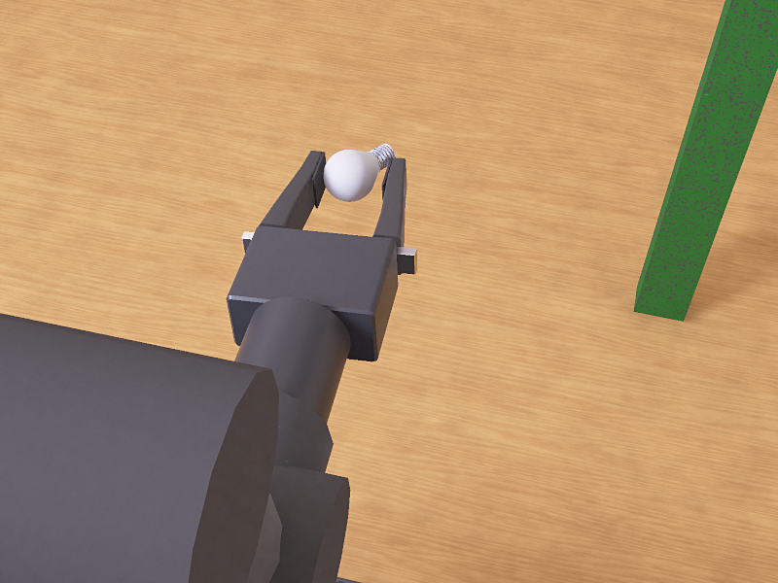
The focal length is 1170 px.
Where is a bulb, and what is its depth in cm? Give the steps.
Location: (355, 172)
Edges: (337, 153), (374, 180)
Size in the image = sqrt((374 - 337)**2 + (180 - 153)**2) = 46 px
Real size ~ 2.8 cm
Distance = focal length * real size / size in the image = 1170 * 2.8 / 46 = 71.2 cm
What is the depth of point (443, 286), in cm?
183.1
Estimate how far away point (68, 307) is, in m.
1.78
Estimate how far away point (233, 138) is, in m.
2.03
